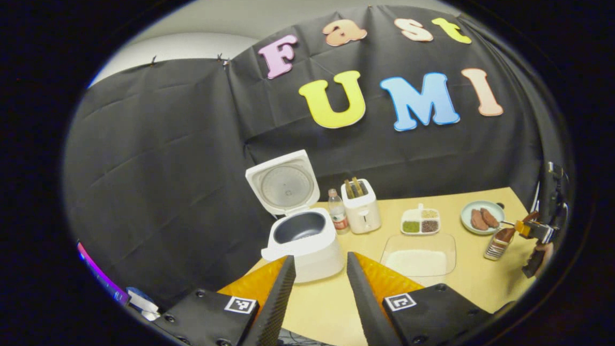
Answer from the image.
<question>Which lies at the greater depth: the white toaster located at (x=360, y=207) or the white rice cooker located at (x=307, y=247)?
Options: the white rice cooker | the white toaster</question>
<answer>the white toaster</answer>
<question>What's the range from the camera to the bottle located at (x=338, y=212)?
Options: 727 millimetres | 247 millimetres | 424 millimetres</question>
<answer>727 millimetres</answer>
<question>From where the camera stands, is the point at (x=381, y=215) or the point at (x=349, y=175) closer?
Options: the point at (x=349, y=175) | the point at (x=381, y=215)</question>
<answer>the point at (x=381, y=215)</answer>
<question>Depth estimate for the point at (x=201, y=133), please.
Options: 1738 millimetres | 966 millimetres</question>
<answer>966 millimetres</answer>
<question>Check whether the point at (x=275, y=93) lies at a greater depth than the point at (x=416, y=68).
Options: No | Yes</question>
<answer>Yes</answer>
